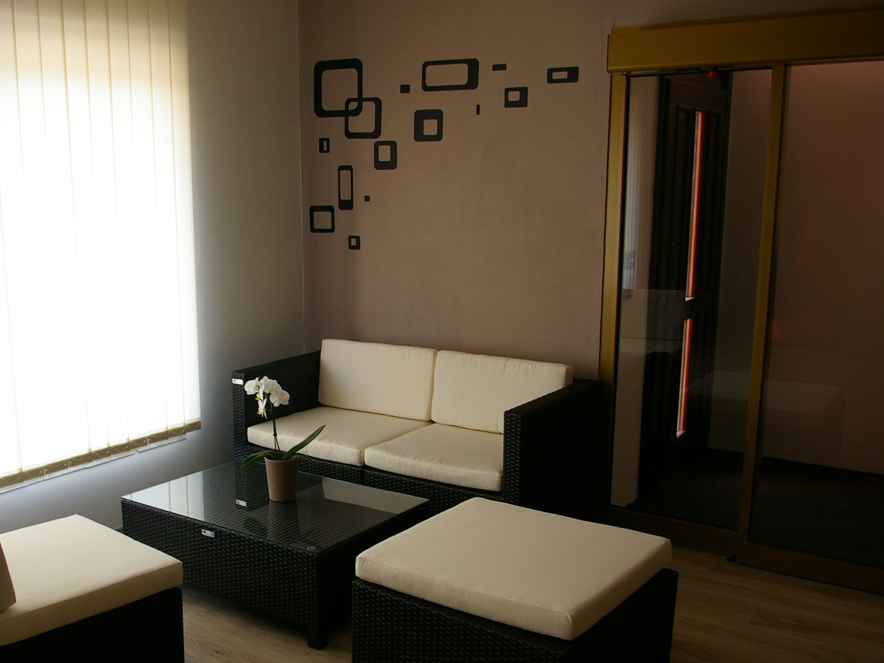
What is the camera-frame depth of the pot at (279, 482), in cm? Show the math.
Edge pixels: (281, 460), (281, 502)
Physical size across the line of sight: about 16.8 cm
Size in the image = 502 - 460 = 42 px
Focal length: about 980 px
Depth = focal length * physical size / size in the image = 980 * 16.8 / 42 = 392.0 cm
